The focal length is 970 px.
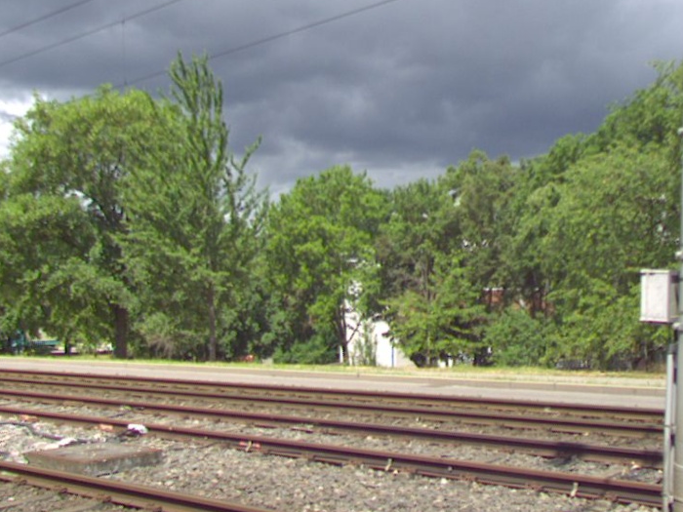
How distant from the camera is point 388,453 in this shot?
10007 mm

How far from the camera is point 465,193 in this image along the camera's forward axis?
6022cm

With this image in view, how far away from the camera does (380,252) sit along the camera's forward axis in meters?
65.5

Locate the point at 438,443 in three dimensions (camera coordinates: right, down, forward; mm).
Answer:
(1030, 1940, 10262)

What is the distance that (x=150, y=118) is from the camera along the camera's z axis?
45420 mm

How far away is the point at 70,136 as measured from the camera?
44.2 m

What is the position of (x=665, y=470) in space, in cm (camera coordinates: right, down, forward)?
(285, 184, 850)

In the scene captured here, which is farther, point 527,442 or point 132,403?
point 132,403

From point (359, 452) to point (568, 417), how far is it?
356cm

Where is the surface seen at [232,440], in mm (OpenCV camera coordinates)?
(-1167, 1922, 10323)

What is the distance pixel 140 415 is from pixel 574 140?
4507cm

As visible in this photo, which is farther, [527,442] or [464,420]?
[464,420]

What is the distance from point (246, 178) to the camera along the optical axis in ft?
126

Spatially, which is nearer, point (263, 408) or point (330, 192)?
point (263, 408)

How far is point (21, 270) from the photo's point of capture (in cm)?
4430

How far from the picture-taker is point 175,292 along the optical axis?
1761 inches

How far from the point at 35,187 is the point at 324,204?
1234 inches

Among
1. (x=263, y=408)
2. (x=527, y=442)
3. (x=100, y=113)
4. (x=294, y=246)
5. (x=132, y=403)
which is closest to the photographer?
(x=527, y=442)

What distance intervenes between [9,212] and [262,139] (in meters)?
14.0

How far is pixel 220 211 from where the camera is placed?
36.8 m

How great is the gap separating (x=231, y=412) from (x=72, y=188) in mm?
34154

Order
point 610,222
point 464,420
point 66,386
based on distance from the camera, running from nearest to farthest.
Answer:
1. point 464,420
2. point 66,386
3. point 610,222

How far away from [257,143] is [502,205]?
28.0 m
